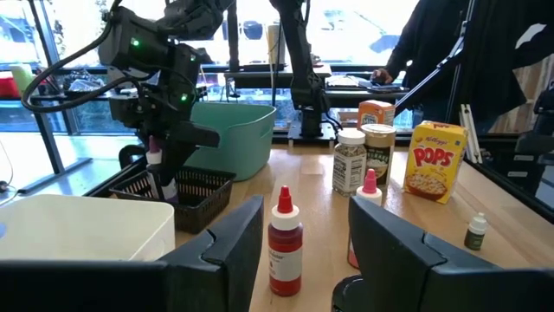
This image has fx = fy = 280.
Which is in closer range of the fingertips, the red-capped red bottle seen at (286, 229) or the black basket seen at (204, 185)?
red-capped red bottle
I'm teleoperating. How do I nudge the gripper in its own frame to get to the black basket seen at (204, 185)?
left 13.8 cm, down 15.0 cm and forward 33.4 cm
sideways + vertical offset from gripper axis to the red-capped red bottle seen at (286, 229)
left 0.4 cm and down 9.7 cm
